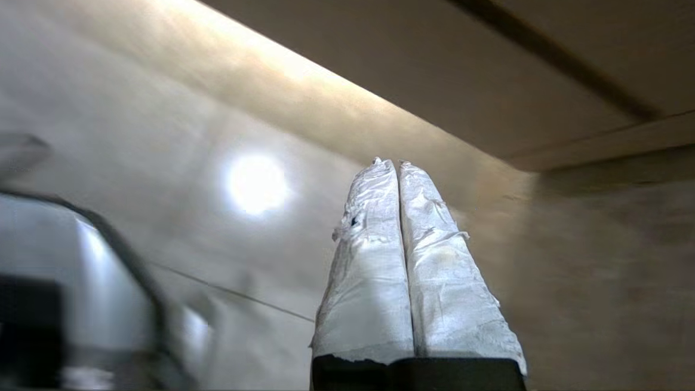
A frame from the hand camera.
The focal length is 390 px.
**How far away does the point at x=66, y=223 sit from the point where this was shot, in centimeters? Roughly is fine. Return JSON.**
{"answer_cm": 45}

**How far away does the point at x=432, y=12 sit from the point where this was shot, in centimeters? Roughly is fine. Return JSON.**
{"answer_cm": 39}

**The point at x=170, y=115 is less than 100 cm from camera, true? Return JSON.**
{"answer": true}

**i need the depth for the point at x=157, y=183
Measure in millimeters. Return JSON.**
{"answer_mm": 679}

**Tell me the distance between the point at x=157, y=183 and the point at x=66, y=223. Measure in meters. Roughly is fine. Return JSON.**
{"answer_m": 0.23}

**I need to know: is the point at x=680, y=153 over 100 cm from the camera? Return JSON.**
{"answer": false}

